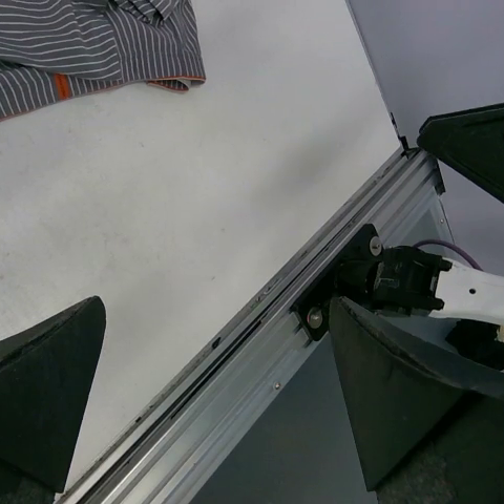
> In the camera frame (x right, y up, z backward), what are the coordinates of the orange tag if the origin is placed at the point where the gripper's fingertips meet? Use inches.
(-5.8, 6.7, -8.4)
